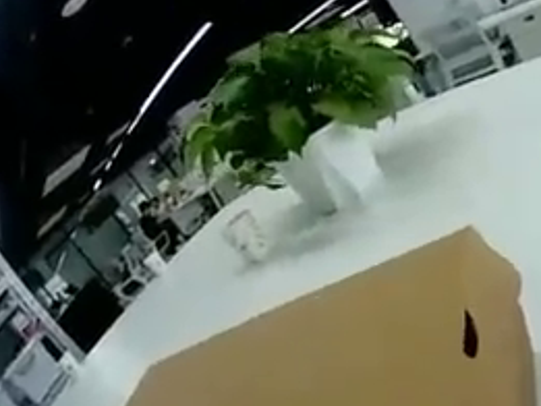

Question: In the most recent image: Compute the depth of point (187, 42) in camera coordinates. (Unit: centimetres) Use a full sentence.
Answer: The distance from the camera to point (187, 42) is 532.1 centimetres.

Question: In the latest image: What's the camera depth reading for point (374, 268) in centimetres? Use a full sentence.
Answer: Point (374, 268) has a depth from the camera of 19.2 centimetres.

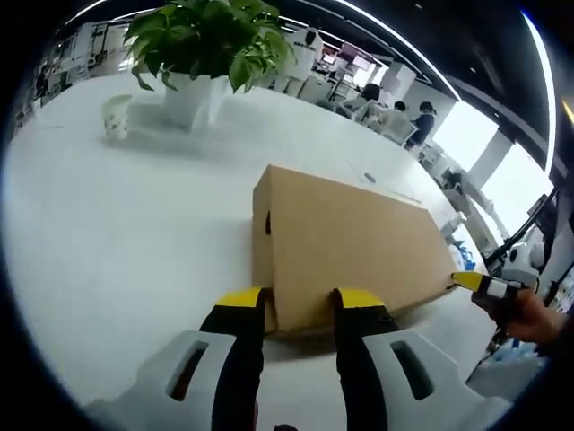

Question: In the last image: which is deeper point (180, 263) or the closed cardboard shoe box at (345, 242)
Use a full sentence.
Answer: Of point (180, 263) and the closed cardboard shoe box at (345, 242), the one farther from the camera is point (180, 263).

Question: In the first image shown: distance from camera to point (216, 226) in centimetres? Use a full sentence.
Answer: The distance from the camera to point (216, 226) is 161.5 centimetres.

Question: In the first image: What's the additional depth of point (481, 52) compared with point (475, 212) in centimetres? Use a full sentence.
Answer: From the viewpoint, point (481, 52) is farther than point (475, 212) by approximately 241.7 centimetres.

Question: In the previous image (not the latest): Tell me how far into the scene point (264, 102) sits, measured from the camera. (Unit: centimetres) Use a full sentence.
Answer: From the lens, point (264, 102) is about 64.4 centimetres away.

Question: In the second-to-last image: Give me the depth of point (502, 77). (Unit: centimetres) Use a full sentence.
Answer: The depth of point (502, 77) is 87.7 centimetres.

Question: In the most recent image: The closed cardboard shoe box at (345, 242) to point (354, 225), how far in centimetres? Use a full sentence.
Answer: The direct distance between the closed cardboard shoe box at (345, 242) and point (354, 225) works out to 2.3 centimetres.

